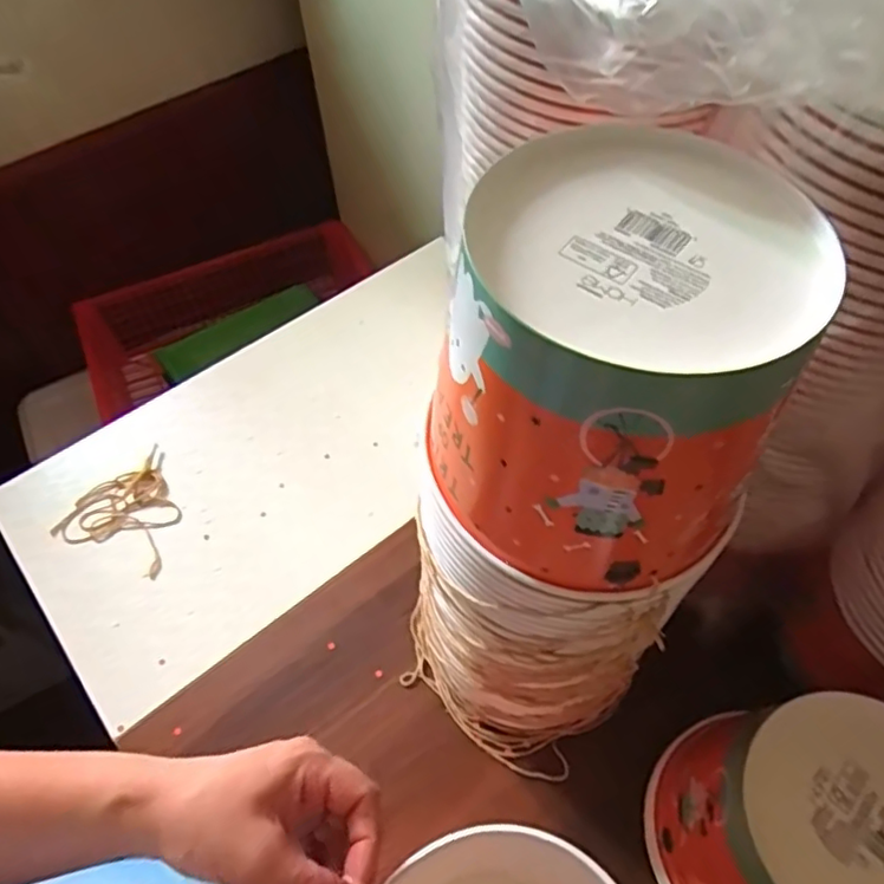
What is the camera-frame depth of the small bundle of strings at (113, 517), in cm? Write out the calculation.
Edges: (52, 536), (164, 454)
Actual size across the view ≈ 12.9 cm
Size in pixels = √((164 - 52)² + (536 - 454)²) = 139 px
Focal length ≈ 680 px
Distance = focal length × actual size / size in pixels = 680 × 12.9 / 139 = 63.1 cm
